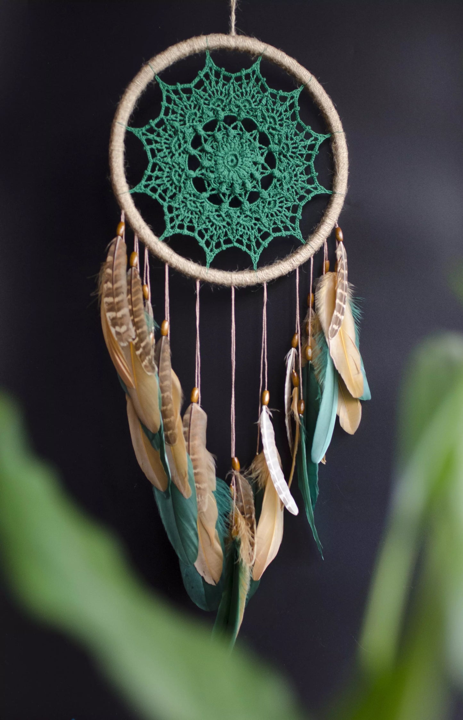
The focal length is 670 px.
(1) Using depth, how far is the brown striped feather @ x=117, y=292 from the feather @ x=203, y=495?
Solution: roughly 19 centimeters
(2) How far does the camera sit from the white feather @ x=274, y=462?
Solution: roughly 58 centimeters
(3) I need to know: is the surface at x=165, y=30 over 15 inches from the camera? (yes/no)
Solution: yes
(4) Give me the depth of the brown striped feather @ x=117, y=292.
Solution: roughly 56 centimeters
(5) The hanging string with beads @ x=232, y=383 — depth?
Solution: roughly 62 centimeters
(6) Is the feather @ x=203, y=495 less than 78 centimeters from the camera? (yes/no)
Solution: yes
